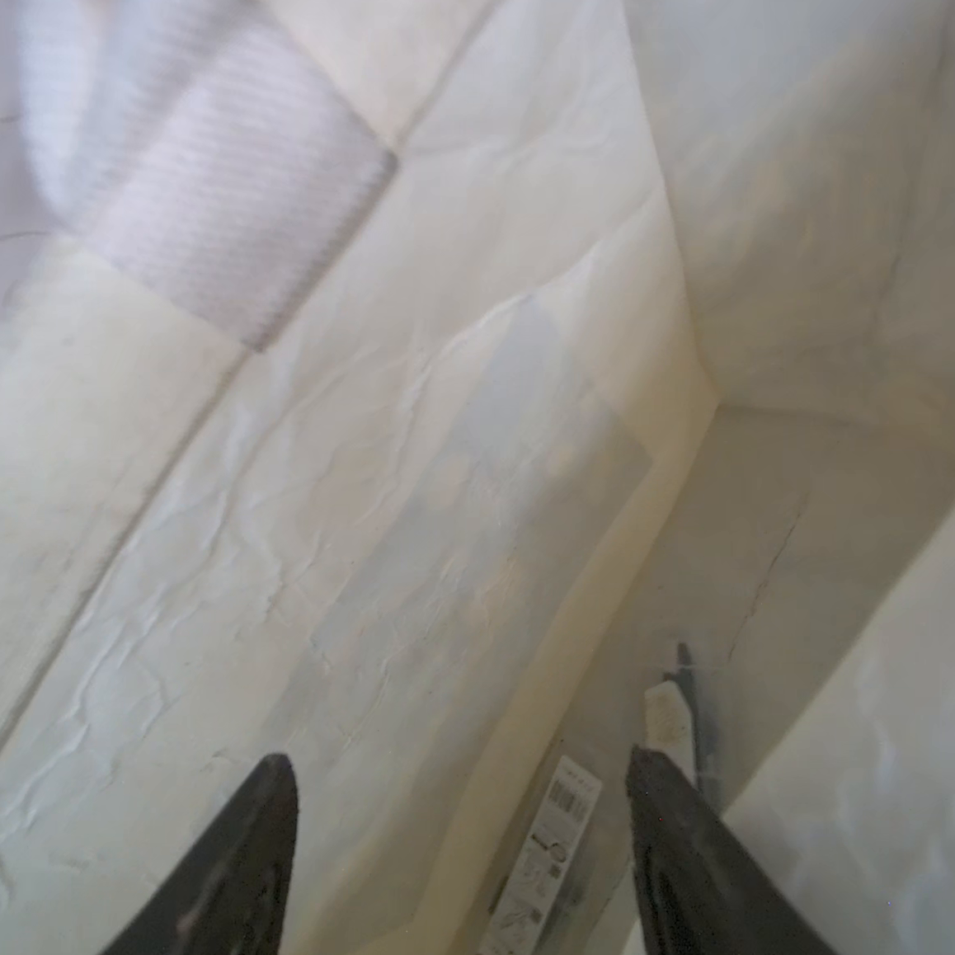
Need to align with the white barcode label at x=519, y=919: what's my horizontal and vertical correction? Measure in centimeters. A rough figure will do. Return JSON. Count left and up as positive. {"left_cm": -3, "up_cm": -23}
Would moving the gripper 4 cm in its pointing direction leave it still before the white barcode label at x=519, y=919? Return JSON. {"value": true}
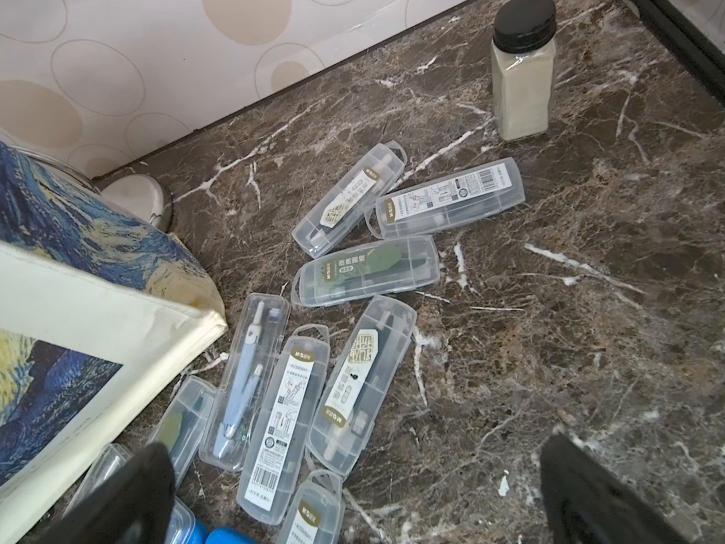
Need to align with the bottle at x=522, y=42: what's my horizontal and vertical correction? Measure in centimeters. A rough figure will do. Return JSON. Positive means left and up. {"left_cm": -12, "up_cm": 9}
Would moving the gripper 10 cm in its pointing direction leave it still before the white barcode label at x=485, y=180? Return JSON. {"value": true}
